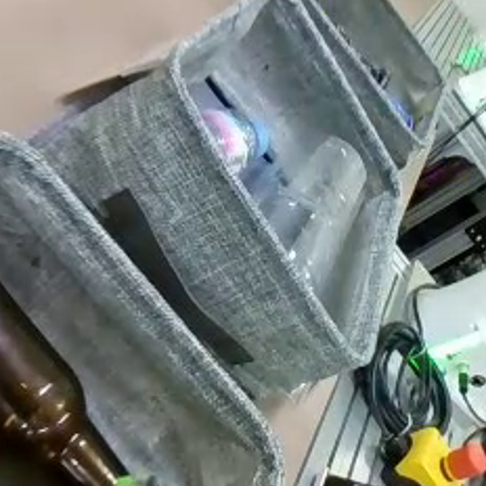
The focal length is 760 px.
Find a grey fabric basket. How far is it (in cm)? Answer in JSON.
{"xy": [141, 141], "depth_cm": 38.9}
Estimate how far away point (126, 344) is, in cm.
37.7
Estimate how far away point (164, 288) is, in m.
0.419
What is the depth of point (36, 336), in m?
0.311
